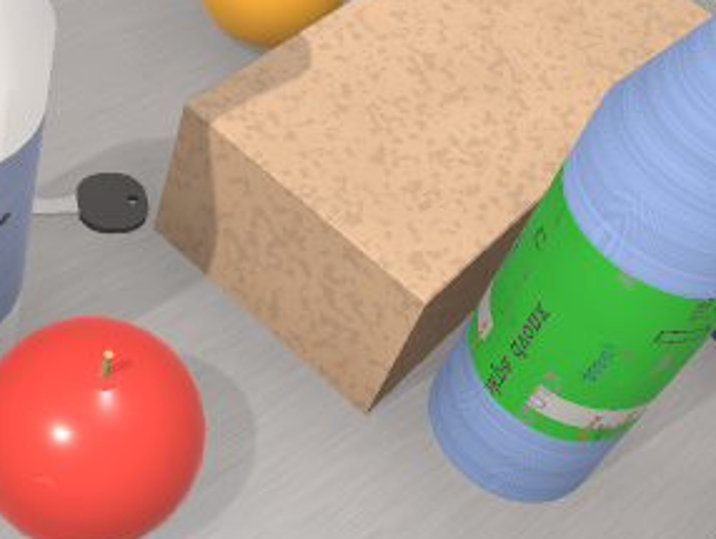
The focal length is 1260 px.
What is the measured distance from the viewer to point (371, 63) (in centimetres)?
42.6

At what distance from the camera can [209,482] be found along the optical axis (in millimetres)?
388

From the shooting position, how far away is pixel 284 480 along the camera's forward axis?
0.396 m

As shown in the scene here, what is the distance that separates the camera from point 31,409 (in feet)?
1.063

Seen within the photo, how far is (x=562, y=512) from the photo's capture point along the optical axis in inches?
16.48

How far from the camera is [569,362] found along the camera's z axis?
0.359m

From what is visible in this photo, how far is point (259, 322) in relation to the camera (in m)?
0.430

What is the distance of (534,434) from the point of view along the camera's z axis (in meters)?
0.387

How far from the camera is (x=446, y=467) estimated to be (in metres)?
0.416
